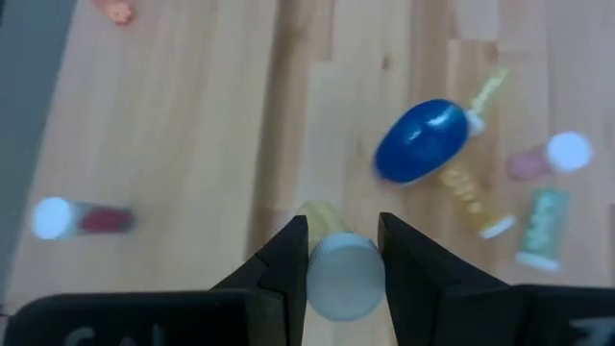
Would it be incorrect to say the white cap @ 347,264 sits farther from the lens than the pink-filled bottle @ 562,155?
Yes.
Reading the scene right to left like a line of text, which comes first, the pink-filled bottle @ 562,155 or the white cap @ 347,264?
The pink-filled bottle.
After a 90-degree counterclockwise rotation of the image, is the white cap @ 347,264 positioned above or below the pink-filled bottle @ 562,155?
Below.
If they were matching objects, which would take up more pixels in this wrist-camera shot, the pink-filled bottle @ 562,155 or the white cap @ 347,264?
The white cap.
